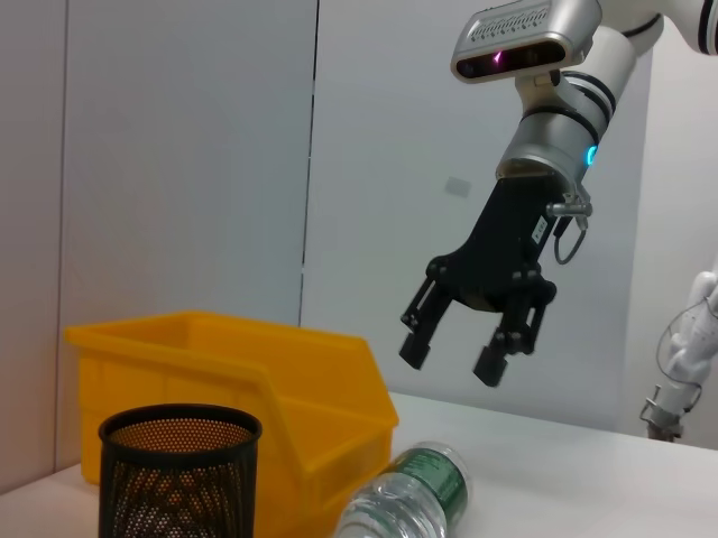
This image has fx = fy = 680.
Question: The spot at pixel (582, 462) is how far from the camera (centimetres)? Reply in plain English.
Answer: Somewhere near 65.5 cm.

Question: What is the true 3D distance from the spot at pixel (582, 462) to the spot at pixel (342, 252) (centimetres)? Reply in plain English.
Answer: approx 38.4 cm

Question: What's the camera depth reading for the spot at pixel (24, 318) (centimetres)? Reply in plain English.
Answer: The depth is 50.8 cm.

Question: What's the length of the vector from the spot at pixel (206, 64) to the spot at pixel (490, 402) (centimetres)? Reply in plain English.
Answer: Looks like 50.3 cm.

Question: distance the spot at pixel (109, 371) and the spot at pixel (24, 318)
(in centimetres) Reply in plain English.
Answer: It's about 7.6 cm.

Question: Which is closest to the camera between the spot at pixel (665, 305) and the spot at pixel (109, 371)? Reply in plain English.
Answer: The spot at pixel (109, 371) is closer.

